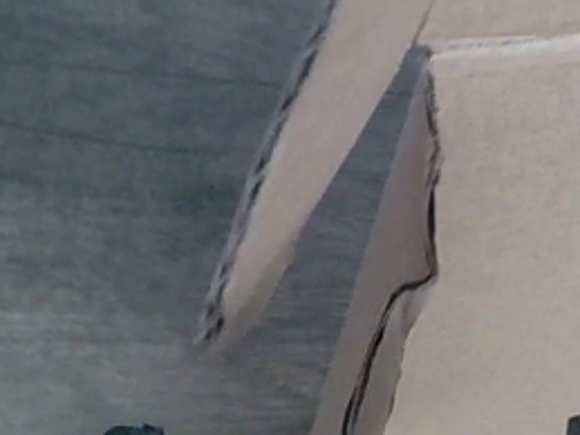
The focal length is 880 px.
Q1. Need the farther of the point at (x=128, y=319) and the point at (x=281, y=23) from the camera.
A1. As for the point at (x=128, y=319) and the point at (x=281, y=23), the farther away is the point at (x=281, y=23).

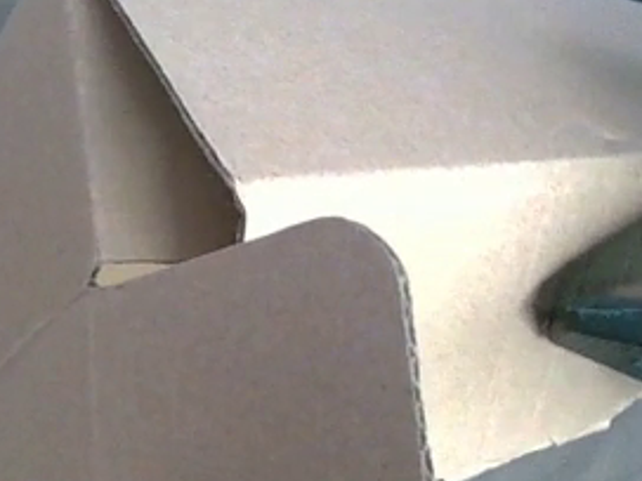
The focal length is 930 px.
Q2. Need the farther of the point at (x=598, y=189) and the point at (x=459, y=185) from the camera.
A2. As for the point at (x=598, y=189) and the point at (x=459, y=185), the farther away is the point at (x=598, y=189).

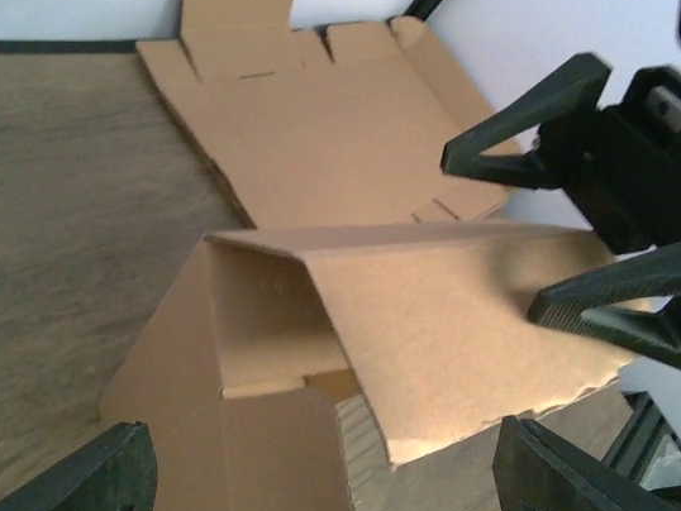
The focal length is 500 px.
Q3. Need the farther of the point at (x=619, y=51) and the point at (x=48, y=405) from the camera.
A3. As for the point at (x=619, y=51) and the point at (x=48, y=405), the farther away is the point at (x=619, y=51).

